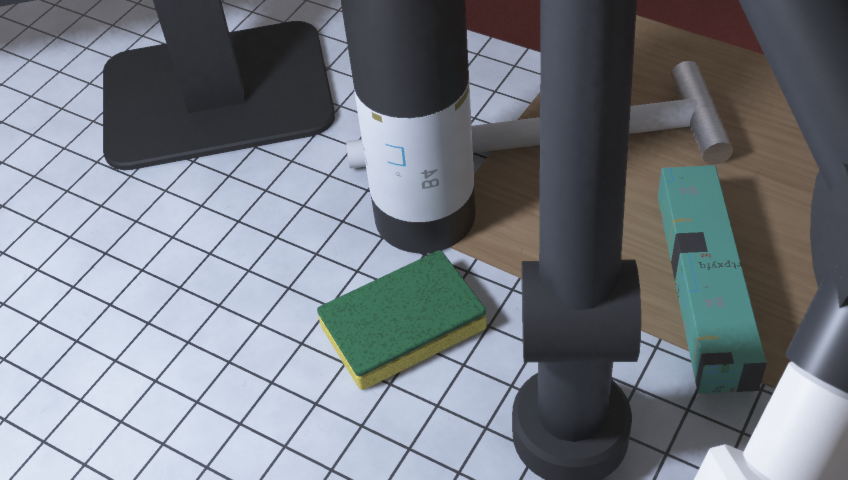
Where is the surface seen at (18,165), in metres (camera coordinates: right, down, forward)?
(-0.382, -0.070, 1.017)

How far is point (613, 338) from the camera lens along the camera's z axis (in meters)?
0.644

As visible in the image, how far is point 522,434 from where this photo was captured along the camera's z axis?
755mm

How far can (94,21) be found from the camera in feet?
3.788

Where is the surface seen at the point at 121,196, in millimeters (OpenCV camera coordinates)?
(-275, -40, 981)

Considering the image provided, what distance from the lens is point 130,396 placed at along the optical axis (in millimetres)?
838

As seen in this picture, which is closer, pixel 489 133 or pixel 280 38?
pixel 489 133

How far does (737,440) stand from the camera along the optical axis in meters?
0.778

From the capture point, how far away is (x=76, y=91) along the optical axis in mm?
1081

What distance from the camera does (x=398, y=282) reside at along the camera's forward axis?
0.861 m

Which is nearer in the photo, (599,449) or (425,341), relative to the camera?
(599,449)

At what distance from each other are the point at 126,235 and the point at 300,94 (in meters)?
0.217

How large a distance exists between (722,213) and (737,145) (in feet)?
0.411

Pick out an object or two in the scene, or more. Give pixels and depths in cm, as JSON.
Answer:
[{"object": "box", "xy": [710, 282], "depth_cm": 82.2}]

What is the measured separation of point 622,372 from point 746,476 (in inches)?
14.58

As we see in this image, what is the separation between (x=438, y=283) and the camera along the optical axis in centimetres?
85.8

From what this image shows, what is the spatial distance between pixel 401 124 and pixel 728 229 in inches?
10.85
